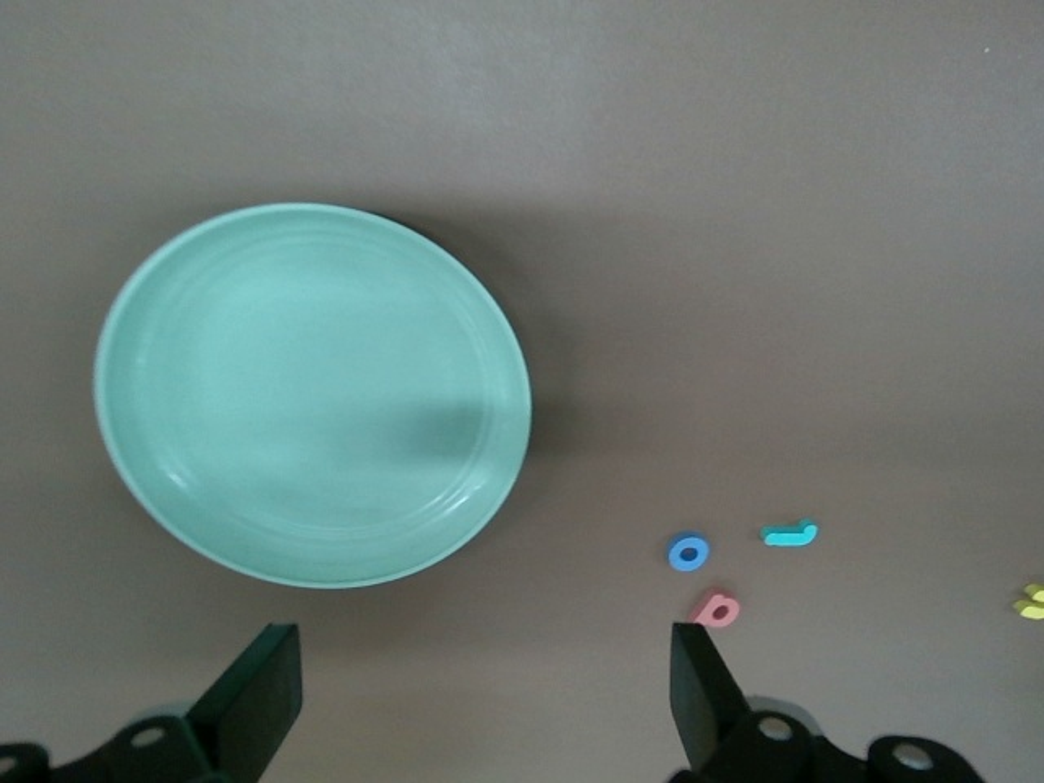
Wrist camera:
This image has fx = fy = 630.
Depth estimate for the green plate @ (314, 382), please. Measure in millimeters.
315 millimeters.
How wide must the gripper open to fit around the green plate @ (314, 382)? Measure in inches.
7.7 inches.
